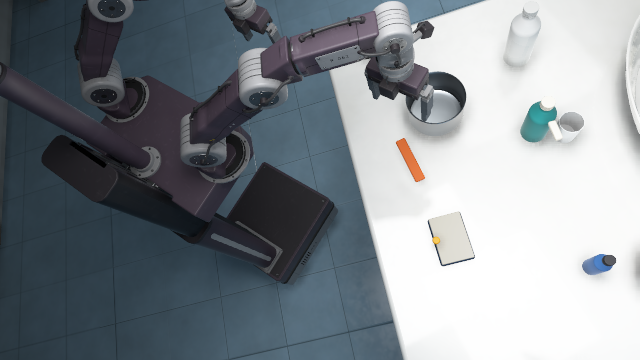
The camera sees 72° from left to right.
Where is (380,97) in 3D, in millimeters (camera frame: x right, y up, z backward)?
(187, 254, -1364)

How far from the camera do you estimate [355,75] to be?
55.45 inches

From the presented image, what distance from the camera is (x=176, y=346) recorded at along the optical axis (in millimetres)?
2199

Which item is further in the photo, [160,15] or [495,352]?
[160,15]

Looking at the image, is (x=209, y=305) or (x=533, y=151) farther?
(x=209, y=305)

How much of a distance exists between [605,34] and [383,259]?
0.899 meters

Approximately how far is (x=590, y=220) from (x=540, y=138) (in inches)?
9.55

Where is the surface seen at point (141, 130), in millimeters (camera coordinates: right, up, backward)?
(-494, 137, -1226)

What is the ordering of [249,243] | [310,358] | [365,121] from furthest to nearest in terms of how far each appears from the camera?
[310,358], [249,243], [365,121]

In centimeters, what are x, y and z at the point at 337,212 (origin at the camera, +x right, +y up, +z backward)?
(8.6, -15.9, -217.1)

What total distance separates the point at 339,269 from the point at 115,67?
135.9 centimetres

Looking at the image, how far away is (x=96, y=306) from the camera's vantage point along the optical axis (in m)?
2.371

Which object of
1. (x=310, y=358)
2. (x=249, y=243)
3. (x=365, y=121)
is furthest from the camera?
(x=310, y=358)

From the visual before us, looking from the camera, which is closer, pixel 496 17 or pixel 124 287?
pixel 496 17

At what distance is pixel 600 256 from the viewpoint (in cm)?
100.4

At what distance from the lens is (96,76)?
1.109m

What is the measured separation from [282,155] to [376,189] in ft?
3.865

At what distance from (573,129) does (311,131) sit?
1.408m

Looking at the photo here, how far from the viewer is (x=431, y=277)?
116.8 centimetres

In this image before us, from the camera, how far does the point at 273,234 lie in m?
2.001

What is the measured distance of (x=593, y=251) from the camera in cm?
109.7

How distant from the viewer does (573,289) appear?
3.551 ft

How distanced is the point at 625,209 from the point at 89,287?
246.4cm
